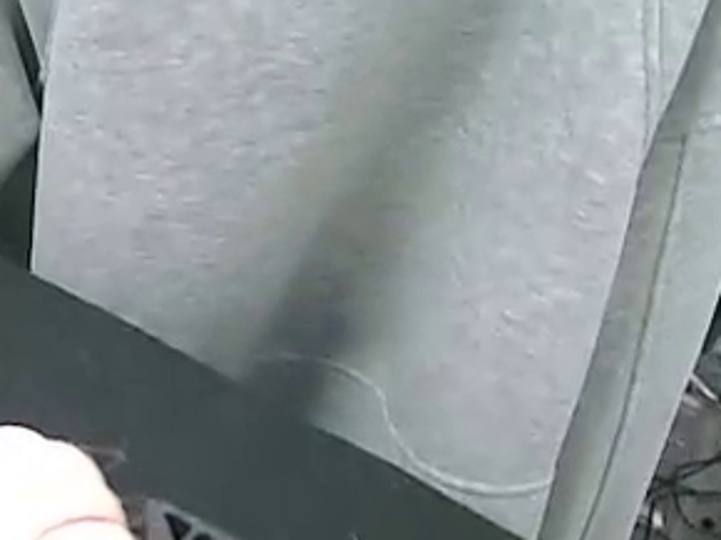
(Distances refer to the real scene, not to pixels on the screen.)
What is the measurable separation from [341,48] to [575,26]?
9.2cm

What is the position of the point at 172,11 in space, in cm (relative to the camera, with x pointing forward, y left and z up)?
(47.5, 7.9, 10.9)

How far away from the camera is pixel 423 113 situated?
0.487 m

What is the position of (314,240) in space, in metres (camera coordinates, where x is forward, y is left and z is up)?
(0.532, 0.021, 0.014)

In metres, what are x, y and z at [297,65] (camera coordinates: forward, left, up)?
(0.485, 0.027, 0.086)

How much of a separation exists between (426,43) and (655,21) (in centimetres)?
8.6

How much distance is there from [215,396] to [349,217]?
13.1 cm

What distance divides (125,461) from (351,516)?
0.276ft

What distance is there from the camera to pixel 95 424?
405 millimetres

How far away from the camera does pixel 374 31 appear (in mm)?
473

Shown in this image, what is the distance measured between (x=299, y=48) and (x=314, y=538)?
0.675 feet

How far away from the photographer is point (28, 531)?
0.109 m

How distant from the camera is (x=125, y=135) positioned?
50.6 centimetres

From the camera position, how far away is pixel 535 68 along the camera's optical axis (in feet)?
1.523

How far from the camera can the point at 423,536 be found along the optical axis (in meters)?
0.409

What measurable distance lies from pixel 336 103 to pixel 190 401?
14.9 cm

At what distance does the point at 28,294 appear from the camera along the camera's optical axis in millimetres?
437

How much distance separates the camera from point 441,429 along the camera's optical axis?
558 mm
